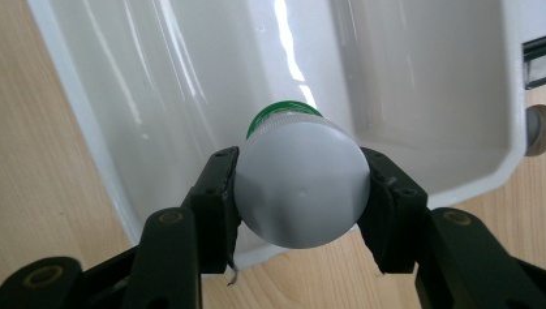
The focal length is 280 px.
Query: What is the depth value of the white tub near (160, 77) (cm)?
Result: As far as I can tell, the white tub near (160, 77) is 22.3 cm from the camera.
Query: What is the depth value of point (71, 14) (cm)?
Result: As far as I can tell, point (71, 14) is 20.9 cm from the camera.
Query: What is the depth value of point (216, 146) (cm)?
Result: As far as I can tell, point (216, 146) is 23.8 cm from the camera.
